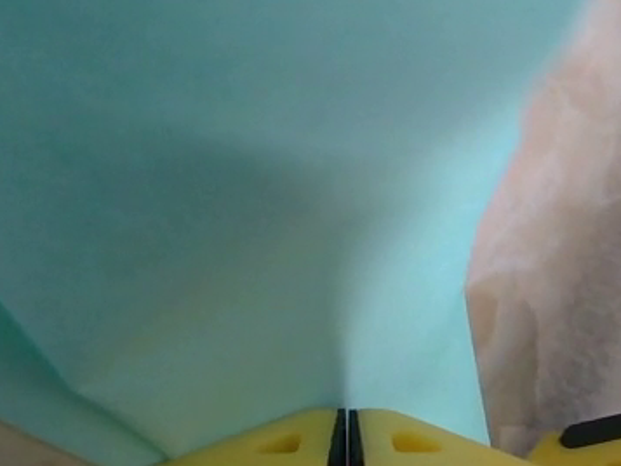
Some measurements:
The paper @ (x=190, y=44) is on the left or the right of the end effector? left
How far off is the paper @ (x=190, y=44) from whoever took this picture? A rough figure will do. 6 cm
